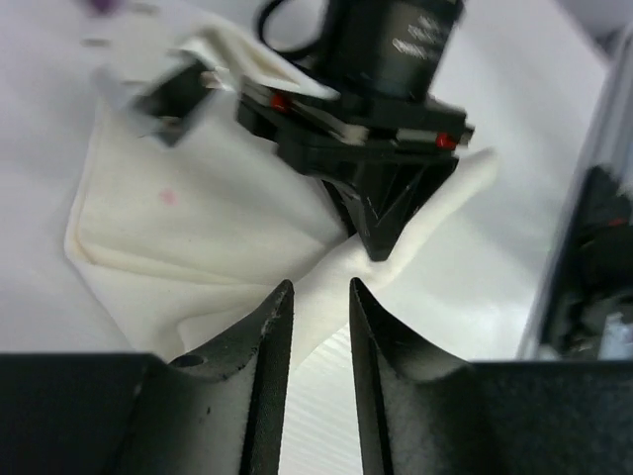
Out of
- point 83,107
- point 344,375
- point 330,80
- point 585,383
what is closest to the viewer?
point 585,383

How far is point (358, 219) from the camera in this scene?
0.214 meters

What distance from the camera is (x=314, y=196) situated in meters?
0.254

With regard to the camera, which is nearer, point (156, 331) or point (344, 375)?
point (156, 331)

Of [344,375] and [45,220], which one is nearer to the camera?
[45,220]

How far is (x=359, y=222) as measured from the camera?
0.214 metres

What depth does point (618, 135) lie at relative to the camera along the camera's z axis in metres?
0.415

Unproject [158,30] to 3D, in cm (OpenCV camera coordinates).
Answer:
(-4.7, -6.0, 11.1)

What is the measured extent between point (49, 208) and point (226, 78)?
12.9 centimetres

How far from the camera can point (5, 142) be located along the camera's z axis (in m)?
0.187

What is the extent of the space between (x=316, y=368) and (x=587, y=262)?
0.871 feet

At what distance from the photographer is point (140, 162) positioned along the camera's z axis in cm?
21.2

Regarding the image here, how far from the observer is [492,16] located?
35.8 centimetres

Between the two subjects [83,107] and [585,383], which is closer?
[585,383]

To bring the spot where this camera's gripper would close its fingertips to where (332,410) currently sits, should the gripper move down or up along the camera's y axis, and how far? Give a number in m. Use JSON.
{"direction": "down", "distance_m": 0.088}

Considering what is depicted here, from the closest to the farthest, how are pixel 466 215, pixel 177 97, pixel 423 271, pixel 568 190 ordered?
pixel 177 97, pixel 423 271, pixel 466 215, pixel 568 190

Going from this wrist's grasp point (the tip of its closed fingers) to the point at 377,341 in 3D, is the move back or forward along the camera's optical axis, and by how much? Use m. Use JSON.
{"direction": "back", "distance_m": 0.062}

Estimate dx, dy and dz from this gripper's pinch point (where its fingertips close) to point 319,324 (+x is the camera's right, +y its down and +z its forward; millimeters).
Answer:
(1, 31, 77)

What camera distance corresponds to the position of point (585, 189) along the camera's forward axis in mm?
373

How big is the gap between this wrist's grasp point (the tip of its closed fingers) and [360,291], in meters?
0.026

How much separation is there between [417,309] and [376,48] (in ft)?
0.604

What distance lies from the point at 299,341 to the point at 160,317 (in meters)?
0.077

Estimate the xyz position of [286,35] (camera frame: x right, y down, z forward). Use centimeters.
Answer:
(-2.4, -13.8, 26.1)

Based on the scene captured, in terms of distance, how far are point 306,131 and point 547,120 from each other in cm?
32.8

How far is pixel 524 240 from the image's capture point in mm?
334

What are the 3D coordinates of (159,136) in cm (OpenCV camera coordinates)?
(-5.2, -3.3, 12.5)

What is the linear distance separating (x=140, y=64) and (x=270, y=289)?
0.484 feet
